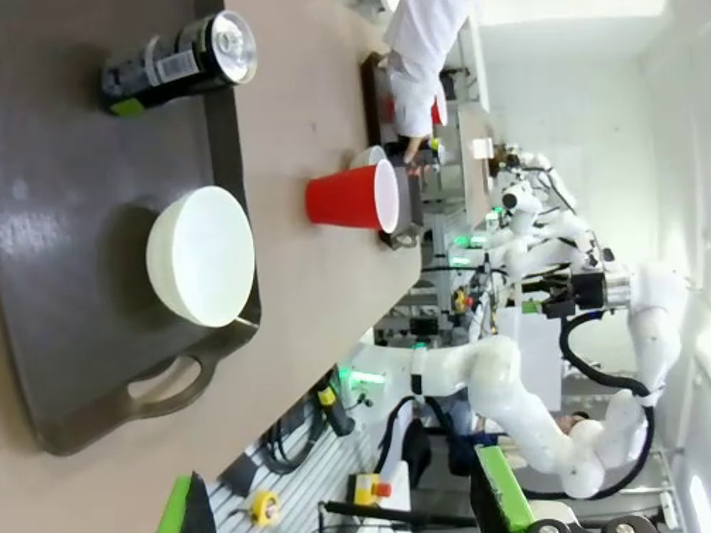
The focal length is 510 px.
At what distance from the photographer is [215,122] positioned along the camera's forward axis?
477mm

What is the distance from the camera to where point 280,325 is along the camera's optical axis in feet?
2.03

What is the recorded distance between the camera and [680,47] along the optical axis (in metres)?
3.27

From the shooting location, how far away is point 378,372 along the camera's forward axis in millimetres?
1140

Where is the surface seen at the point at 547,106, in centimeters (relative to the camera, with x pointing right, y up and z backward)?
(190.0, 155.5, -463.5)

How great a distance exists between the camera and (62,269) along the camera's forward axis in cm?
32.5

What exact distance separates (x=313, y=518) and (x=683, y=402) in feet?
13.38

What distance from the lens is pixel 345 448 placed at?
3.853ft

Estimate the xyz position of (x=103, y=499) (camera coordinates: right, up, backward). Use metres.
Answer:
(-0.202, -0.191, -0.352)

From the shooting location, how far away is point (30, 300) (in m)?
0.30

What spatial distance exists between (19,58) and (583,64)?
5129 mm

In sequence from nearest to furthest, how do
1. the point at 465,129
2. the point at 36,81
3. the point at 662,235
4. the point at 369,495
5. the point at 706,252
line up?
the point at 36,81 < the point at 369,495 < the point at 465,129 < the point at 706,252 < the point at 662,235

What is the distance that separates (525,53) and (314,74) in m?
4.35

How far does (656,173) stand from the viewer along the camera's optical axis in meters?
4.30

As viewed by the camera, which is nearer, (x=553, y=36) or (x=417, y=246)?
(x=417, y=246)

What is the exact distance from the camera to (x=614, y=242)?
4614 millimetres

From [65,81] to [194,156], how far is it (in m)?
0.16

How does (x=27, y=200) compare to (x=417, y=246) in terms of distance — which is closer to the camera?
(x=27, y=200)

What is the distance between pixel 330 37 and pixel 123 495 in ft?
2.44

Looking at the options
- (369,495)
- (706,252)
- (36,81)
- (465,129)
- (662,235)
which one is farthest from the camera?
(662,235)

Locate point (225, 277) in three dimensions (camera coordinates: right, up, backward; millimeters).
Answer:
(-107, -9, -412)

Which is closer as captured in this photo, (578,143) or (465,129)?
(465,129)

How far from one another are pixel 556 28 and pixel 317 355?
161.03 inches
